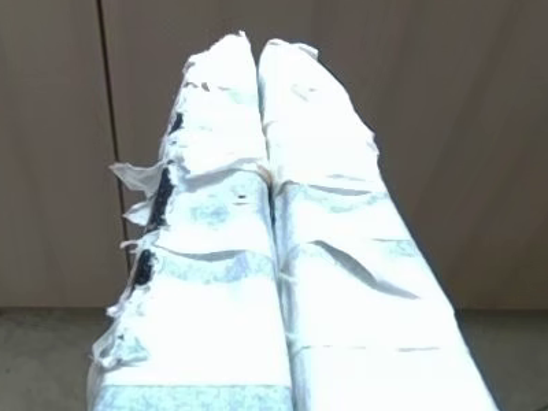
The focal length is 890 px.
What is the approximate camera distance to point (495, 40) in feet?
1.463

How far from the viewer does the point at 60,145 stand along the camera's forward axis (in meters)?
0.509

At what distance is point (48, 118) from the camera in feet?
1.581

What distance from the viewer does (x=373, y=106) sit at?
1.615ft

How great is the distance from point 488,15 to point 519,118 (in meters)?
0.099

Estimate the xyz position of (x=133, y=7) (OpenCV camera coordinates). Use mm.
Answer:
(-65, -92, 405)

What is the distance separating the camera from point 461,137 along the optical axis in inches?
20.70

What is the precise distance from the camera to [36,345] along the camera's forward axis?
764mm

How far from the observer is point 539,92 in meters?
0.490

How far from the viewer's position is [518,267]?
69.6 centimetres

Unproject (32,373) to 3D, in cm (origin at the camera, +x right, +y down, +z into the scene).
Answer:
(-20.6, 14.2, 75.3)

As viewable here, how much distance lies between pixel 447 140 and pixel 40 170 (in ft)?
0.790

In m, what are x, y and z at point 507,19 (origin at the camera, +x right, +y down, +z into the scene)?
(0.110, -0.089, 0.433)

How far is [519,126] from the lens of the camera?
518 millimetres
